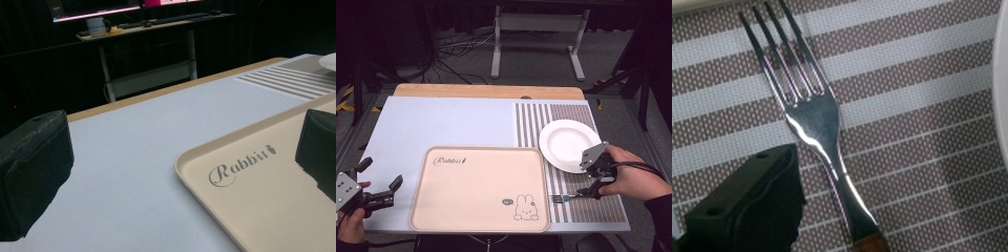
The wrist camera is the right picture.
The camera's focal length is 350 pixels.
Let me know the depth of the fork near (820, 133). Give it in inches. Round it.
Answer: approx. 6 in
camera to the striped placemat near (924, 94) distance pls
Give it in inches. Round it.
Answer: approx. 6 in
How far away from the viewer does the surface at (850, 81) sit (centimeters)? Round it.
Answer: approx. 16 cm
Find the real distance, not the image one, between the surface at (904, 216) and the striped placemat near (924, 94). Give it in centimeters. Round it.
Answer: approx. 6 cm
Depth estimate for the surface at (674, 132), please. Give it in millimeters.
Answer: approx. 165 mm
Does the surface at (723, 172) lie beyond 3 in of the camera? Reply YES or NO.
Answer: YES
